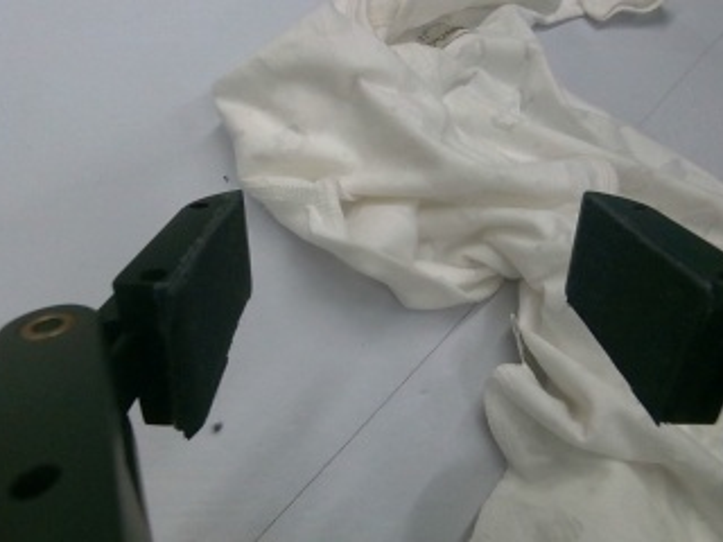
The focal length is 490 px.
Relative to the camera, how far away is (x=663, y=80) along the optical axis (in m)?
0.296

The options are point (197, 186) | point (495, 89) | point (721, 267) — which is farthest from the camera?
point (495, 89)

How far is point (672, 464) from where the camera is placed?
178mm

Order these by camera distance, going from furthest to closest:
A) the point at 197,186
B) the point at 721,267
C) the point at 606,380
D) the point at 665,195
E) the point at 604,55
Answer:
the point at 604,55
the point at 665,195
the point at 197,186
the point at 606,380
the point at 721,267

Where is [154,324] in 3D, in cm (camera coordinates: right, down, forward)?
(-3.1, 0.8, 7.6)

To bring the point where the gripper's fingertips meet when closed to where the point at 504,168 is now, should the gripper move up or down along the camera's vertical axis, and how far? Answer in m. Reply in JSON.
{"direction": "up", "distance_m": 0.040}

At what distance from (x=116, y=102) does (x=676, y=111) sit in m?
0.306

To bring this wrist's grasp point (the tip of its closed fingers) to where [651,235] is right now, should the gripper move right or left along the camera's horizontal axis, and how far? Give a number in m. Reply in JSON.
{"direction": "right", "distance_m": 0.045}

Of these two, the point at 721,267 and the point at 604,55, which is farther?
the point at 604,55

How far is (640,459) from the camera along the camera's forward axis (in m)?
0.179

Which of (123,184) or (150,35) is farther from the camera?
(150,35)

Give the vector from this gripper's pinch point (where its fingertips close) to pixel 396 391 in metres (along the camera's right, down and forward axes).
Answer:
(0.005, 0.050, 0.077)

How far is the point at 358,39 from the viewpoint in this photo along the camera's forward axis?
21.3cm

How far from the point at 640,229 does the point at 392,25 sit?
0.759ft

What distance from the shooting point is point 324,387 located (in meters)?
0.181

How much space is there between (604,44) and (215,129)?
9.68 inches

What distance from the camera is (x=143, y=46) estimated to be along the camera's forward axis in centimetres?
24.0

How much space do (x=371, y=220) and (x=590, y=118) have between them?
0.507ft

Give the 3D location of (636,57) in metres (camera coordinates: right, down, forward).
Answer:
(0.173, -0.135, 0.301)

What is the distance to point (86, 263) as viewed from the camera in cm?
18.8

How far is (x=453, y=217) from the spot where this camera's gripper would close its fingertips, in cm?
11.7

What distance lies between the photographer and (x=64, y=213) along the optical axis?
19.5 centimetres

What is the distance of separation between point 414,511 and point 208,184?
0.153m

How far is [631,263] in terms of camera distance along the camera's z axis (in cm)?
9.0

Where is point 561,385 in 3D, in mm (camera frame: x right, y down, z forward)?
(80, 46, 194)

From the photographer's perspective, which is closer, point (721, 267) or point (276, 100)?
point (721, 267)

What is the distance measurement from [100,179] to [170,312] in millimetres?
157
